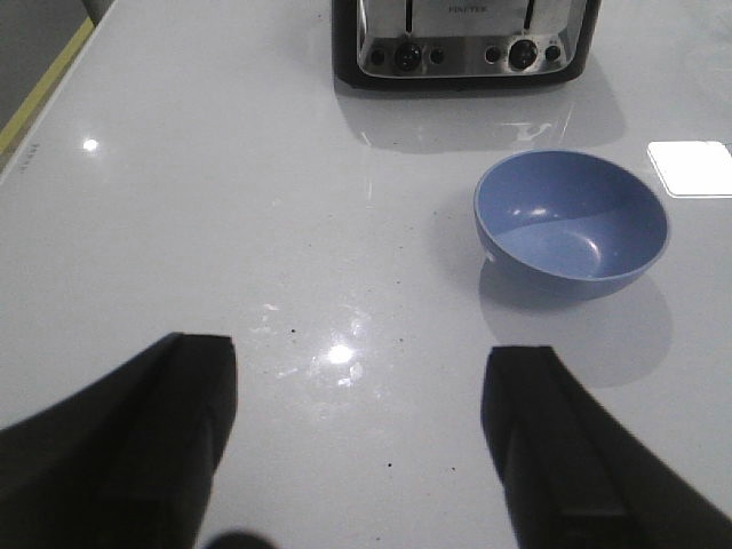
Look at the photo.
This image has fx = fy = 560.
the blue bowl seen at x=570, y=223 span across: 5.2 in
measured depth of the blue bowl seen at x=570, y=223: 18.2 in
